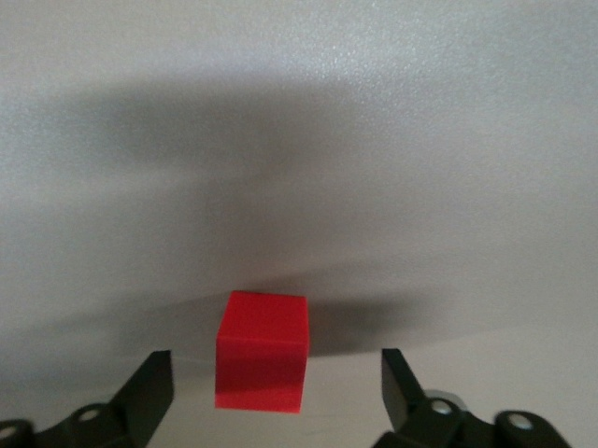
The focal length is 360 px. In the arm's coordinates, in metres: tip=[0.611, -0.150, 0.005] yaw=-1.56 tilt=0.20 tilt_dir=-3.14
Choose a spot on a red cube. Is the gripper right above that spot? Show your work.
Red cube: at (262, 350)
Where the gripper would land: (277, 357)
Gap right in the image ≈ -0.005 m
Gap up in the image ≈ 0.019 m
Image right, in the arm's axes = (cos(yaw), sin(yaw)) = (cos(-1.56), sin(-1.56)) = (0.011, -1.000)
Image up, in the arm's axes = (-sin(yaw), cos(yaw)) = (1.000, 0.011)
Move = gap right × image right + gap up × image up = -0.005 × (0.011, -1.000) + 0.019 × (1.000, 0.011) = (0.019, 0.005) m
New position = tip + move = (0.611, -0.150) + (0.019, 0.005) = (0.630, -0.145) m
Length of the move = √(0.019² + 0.005²) = 0.01965 m
Lined up (within 0.02 m)? 0.01965 < 0.02, so yes
